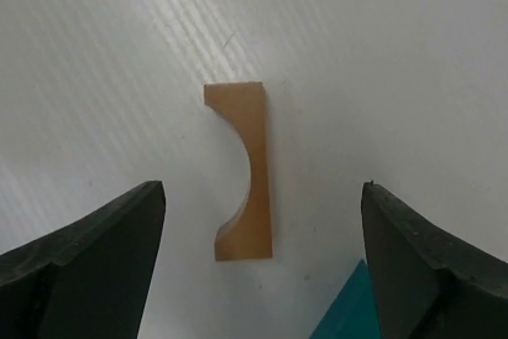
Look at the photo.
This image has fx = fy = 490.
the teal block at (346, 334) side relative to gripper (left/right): Right
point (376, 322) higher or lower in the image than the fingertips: Lower
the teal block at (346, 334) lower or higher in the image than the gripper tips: Lower
